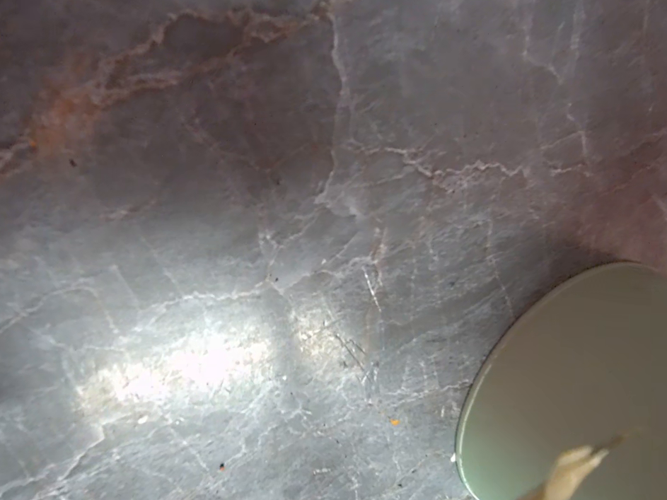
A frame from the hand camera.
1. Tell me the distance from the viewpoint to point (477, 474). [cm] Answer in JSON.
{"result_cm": 17.3}
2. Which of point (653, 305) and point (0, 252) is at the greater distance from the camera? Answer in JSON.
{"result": "point (653, 305)"}
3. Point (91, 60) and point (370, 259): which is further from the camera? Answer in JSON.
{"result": "point (370, 259)"}
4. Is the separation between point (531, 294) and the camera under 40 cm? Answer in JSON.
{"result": true}
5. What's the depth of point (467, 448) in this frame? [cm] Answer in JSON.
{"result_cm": 17.6}
